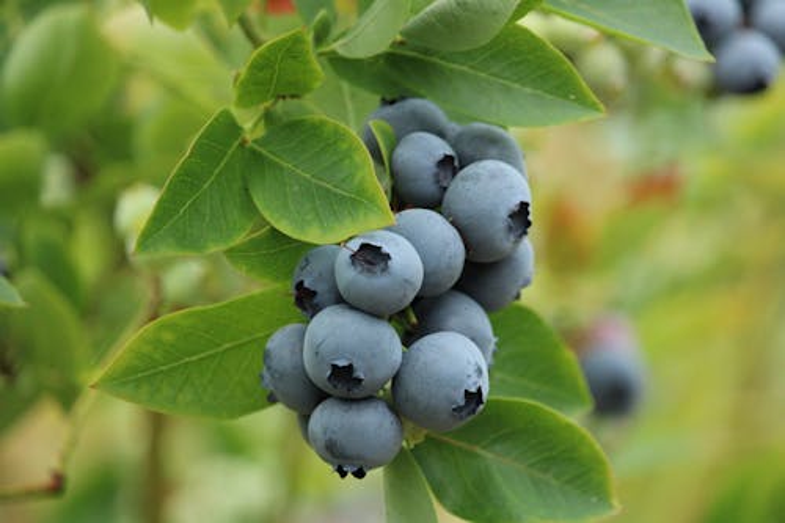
1. I'd like the distance from the camera to the blueberry at (x=489, y=209). (Unit: cm)
27.3 centimetres
2. Distance of the blueberry cluster at (x=407, y=296) relative to the green leaf at (x=487, y=73)? (Unit: cm)
4.4 centimetres
3. Tell me if the surface at (x=244, y=396) is nearer to the camera than 20 centimetres.
Nope
4. In this picture, how far from the camera is the blueberry cluster at (x=407, y=296)? (Unit: cm)
26.5 centimetres
5. Say how far the surface at (x=244, y=396) is from the blueberry at (x=489, y=209). (Unit: cm)
5.2 centimetres
